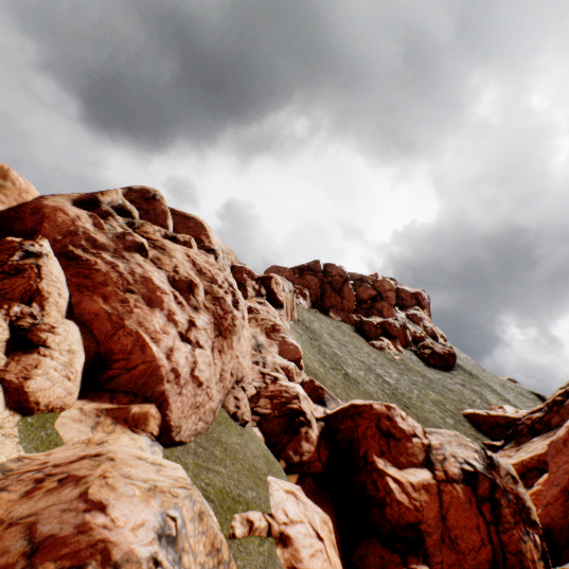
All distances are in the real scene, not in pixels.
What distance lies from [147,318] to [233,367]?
12.9 ft

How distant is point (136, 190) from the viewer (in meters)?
16.0

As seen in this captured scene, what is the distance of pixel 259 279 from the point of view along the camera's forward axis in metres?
43.2

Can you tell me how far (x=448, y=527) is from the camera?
38.7 ft

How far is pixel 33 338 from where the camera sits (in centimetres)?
796

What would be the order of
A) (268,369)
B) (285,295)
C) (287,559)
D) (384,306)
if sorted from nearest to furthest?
(287,559) → (268,369) → (285,295) → (384,306)

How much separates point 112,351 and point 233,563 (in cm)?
627

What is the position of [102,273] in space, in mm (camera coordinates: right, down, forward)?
(-5529, -304, 10499)

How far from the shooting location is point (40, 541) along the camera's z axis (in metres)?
3.86

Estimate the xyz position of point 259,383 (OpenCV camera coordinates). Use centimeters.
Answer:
(-136, 542, 1858)

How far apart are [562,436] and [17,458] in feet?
81.0

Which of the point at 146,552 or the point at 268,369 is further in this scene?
the point at 268,369

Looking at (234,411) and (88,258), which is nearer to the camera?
(88,258)

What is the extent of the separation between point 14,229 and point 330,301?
58.3m

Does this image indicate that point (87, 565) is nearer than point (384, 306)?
Yes

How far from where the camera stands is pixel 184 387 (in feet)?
32.7

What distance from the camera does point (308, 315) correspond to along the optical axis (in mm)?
55851

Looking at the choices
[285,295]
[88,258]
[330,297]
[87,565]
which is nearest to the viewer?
[87,565]

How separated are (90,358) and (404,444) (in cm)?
1193

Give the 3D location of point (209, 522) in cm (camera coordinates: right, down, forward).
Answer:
(-111, 356, 508)

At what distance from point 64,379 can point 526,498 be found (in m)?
18.7

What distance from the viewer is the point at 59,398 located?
7.63 m

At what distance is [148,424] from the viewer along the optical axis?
8.67 metres
